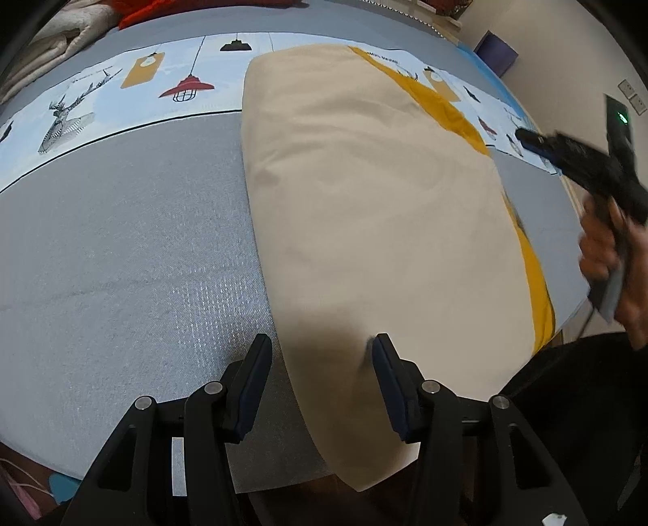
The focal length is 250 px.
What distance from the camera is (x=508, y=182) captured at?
1.208ft

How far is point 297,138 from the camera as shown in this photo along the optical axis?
0.471 feet

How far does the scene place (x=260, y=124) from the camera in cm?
14.5

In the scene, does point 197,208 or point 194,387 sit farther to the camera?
point 197,208

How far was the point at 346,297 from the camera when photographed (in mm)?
132

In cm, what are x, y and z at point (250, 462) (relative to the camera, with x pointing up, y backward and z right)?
(-14.8, -15.0, -5.7)

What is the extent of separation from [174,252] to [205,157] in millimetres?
102

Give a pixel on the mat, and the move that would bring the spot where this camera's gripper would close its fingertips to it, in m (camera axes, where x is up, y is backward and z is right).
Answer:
(121, 243), offset (0.061, -0.023, -0.164)

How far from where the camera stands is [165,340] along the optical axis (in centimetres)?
14.9

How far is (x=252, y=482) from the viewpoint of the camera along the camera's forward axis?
144 millimetres

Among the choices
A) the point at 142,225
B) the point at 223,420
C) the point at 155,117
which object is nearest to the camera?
the point at 223,420

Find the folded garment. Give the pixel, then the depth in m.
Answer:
[365,210], 0.149 m

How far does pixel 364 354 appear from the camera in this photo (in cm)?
12.6

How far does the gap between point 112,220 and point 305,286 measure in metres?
0.181

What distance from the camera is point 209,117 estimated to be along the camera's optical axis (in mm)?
215

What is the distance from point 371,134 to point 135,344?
0.237 metres

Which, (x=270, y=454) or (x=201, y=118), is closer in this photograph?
(x=270, y=454)

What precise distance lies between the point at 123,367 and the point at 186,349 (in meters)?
0.060

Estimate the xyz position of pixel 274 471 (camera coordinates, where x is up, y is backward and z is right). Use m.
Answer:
(-0.159, -0.153, -0.039)
